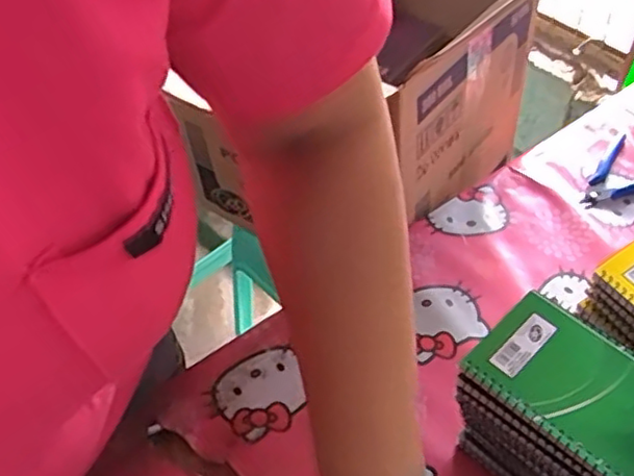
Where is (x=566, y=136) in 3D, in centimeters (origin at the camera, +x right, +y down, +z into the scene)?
(28.6, -11.6, 72.4)

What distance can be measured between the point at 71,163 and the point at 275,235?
17.0cm

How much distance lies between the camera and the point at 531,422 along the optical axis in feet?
1.258

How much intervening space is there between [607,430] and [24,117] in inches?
13.34

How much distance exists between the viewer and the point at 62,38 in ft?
0.612

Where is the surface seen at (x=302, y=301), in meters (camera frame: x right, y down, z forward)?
(-0.006, 0.035, 0.368)

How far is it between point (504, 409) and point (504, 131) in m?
0.443

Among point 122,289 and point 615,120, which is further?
point 615,120

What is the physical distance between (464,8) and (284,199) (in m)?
0.521

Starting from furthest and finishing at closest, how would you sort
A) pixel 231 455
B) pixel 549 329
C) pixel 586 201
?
pixel 586 201 > pixel 231 455 > pixel 549 329

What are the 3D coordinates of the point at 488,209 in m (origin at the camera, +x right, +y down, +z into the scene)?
(0.175, -0.028, 0.649)

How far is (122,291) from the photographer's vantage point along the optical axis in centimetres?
24.4

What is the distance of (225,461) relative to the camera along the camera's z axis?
0.505 meters

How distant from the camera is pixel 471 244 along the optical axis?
0.628 m

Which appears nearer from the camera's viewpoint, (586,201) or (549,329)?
(549,329)

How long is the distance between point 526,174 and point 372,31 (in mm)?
460

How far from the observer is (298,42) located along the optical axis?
0.271 m

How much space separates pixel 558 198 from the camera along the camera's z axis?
0.656 m

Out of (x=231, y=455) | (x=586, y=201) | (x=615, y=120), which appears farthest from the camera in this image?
(x=615, y=120)

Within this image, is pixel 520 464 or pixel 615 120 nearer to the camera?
pixel 520 464

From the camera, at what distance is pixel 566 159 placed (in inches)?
27.68

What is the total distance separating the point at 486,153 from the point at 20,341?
60.6 cm

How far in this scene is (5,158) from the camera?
194mm
